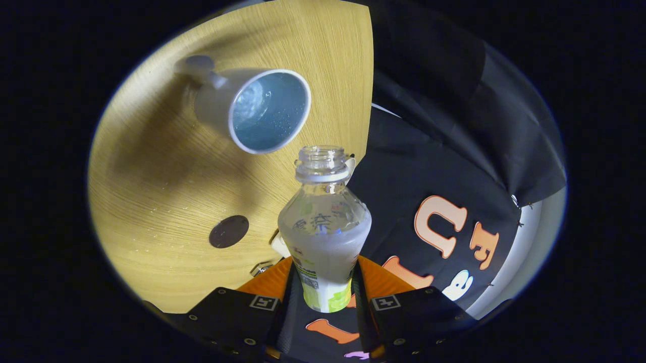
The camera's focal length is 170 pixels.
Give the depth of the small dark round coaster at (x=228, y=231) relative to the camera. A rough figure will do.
about 29 cm
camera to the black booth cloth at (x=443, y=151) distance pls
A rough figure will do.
about 89 cm
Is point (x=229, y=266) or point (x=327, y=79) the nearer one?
point (x=327, y=79)
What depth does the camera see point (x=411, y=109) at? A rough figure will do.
about 82 cm
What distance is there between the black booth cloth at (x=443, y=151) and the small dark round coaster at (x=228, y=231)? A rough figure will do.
about 121 cm
